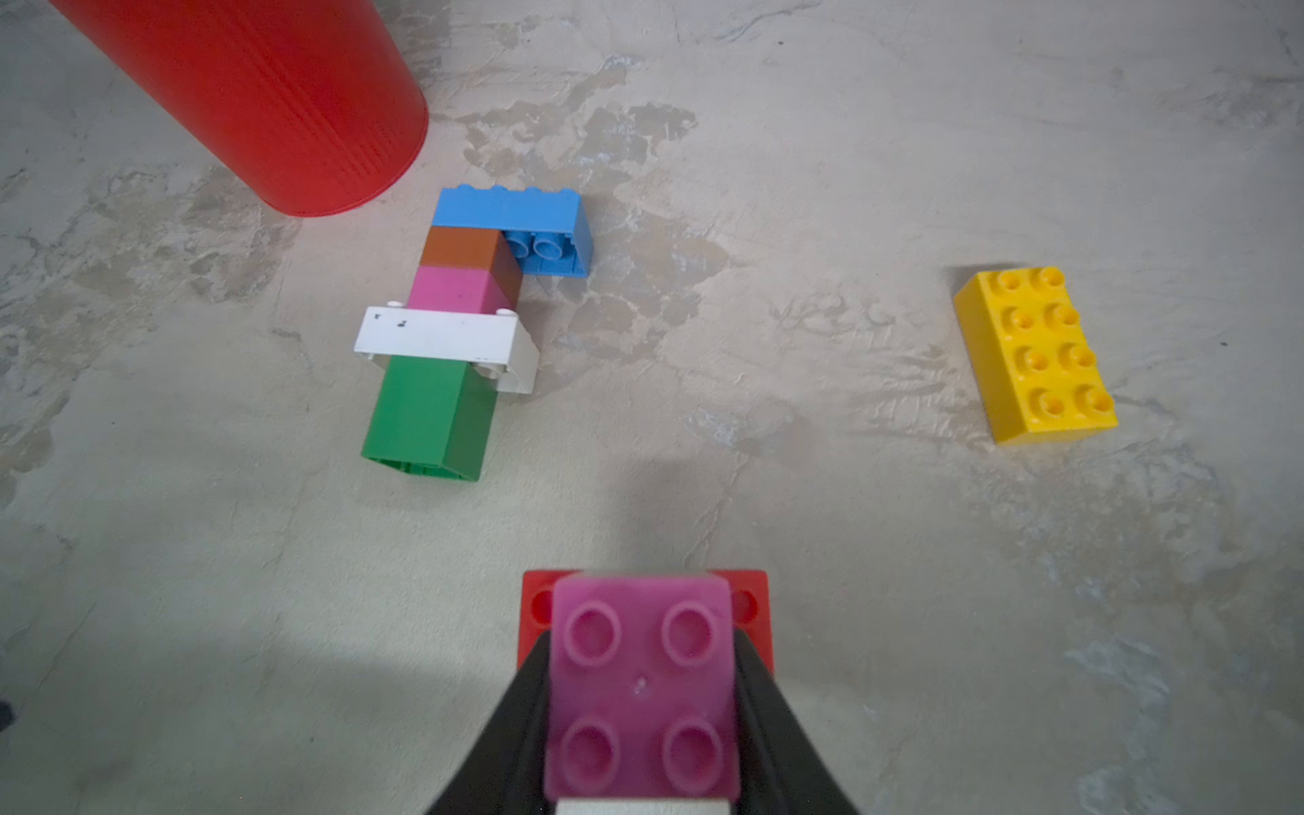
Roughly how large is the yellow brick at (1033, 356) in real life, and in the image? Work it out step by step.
Physical size ≈ 6.6 cm
Endpoints: (1008, 270), (1059, 440)
Apparent size = √((1059 - 1008)² + (440 - 270)²) = 177 px
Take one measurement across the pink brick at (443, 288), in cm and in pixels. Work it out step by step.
Physical size ≈ 3.7 cm
Endpoints: (412, 287), (502, 292)
Apparent size = √((502 - 412)² + (292 - 287)²) = 90 px
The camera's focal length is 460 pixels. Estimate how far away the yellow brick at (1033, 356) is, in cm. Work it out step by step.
Distance from the camera = focal length · physical size / apparent size = 460 · 6.6 / 177 = 17.2 cm
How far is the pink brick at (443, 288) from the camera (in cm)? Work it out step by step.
Distance from the camera = focal length · physical size / apparent size = 460 · 3.7 / 90 = 18.9 cm
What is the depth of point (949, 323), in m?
0.205
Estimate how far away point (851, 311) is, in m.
0.210
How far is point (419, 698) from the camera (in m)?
0.172
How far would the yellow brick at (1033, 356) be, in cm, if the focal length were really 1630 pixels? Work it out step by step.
Distance from the camera = focal length · physical size / apparent size = 1630 · 6.6 / 177 = 60.8 cm
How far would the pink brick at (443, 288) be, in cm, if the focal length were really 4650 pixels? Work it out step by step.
Distance from the camera = focal length · physical size / apparent size = 4650 · 3.7 / 90 = 191.2 cm
